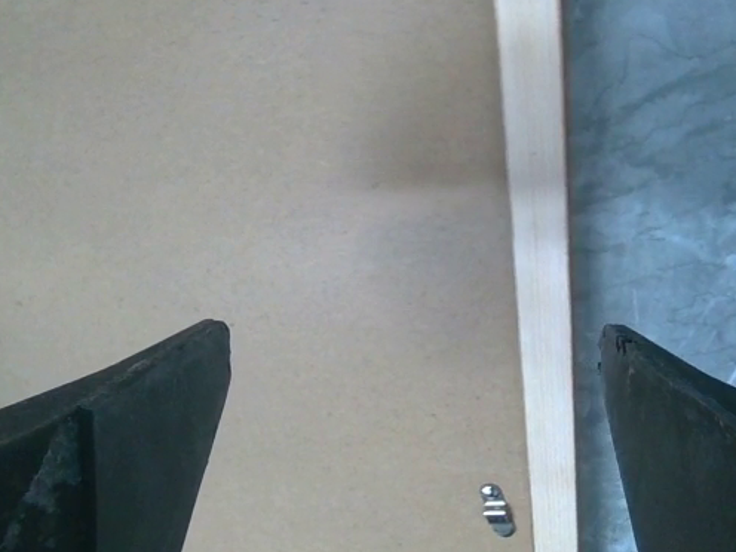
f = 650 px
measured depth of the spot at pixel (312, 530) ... 0.288 m
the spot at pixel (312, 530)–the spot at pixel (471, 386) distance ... 0.114 m
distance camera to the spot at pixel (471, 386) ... 0.223 m
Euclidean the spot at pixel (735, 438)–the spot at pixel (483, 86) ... 0.123 m
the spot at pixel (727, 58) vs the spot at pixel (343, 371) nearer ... the spot at pixel (727, 58)
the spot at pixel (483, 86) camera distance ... 0.175 m
